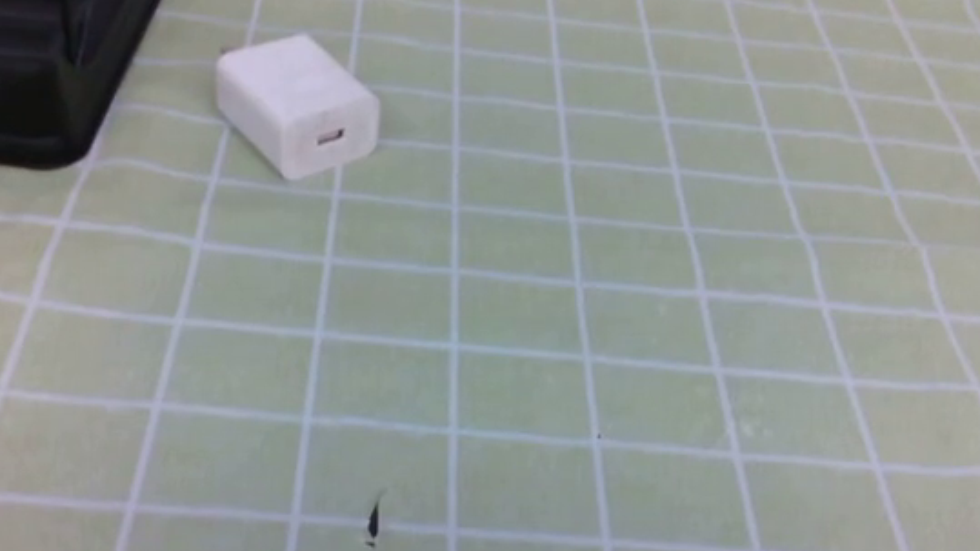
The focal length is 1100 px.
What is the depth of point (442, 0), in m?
0.576
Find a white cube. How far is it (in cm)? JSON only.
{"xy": [286, 93], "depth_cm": 44.6}
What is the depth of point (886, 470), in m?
0.384
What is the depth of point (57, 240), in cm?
40.9
